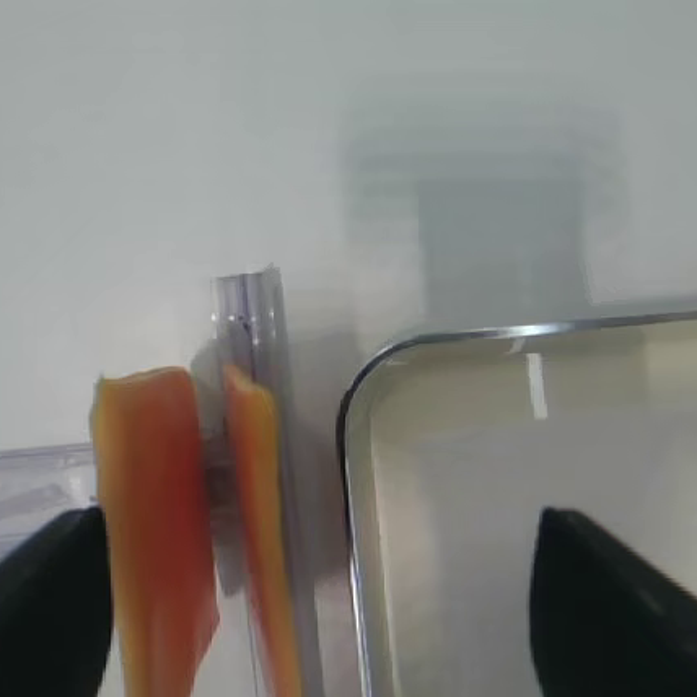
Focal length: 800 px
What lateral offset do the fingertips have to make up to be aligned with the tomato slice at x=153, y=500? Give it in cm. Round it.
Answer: 4 centimeters left
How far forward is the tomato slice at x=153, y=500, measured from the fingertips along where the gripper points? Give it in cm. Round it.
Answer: ~6 centimeters
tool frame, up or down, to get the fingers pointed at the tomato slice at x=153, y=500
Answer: down
